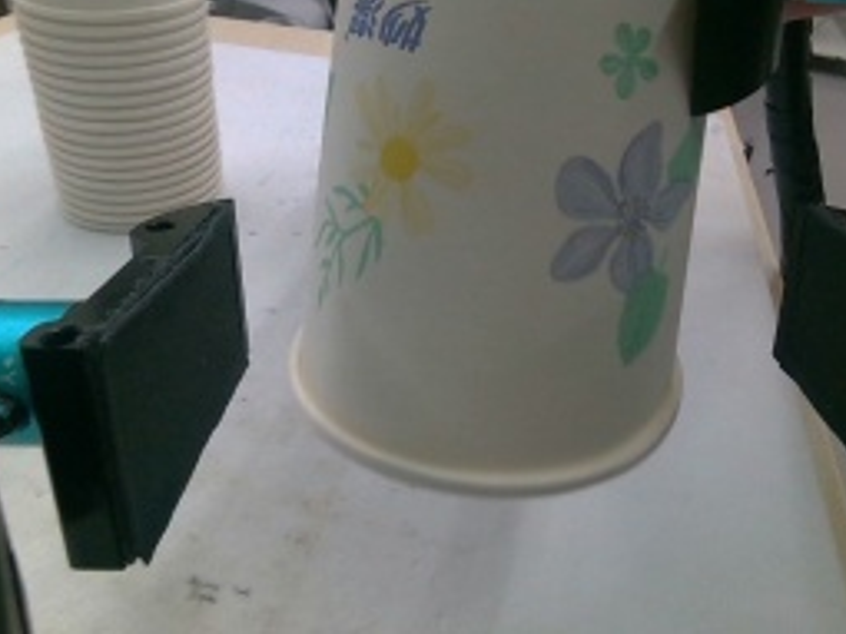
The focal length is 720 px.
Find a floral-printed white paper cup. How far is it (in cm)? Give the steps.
Pixel: (489, 376)
Endpoints: (322, 152), (695, 188)
Size in the image = sqrt((695 - 322)^2 + (188 - 152)^2) = 375 px
True size: about 5.2 cm
Depth = focal length * true size / size in the image = 720 * 5.2 / 375 = 10.0 cm
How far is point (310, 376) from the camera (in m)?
0.10
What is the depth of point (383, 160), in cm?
9.3
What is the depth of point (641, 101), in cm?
8.7
